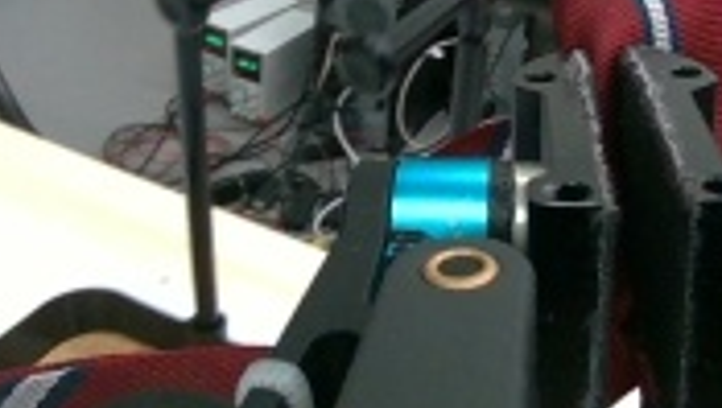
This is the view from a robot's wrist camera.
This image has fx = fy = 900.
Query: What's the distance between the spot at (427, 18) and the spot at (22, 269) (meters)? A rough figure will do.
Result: approx 0.28 meters
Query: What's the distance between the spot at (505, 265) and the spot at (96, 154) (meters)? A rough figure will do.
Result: approx 1.66 meters
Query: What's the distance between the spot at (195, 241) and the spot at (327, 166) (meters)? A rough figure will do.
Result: approx 1.29 meters
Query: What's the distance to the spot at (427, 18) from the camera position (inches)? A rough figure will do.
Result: Somewhere near 7 inches.
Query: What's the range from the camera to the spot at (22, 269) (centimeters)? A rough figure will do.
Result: Its depth is about 40 centimeters.
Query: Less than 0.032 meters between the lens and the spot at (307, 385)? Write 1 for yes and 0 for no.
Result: 0
